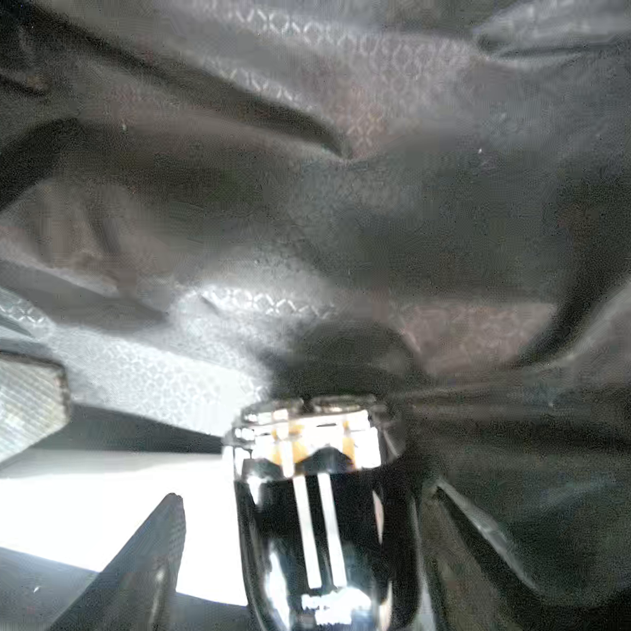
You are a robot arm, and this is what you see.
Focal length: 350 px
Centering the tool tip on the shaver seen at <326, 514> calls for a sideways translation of 9 mm to the right.
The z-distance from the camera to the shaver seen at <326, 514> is 92 mm.
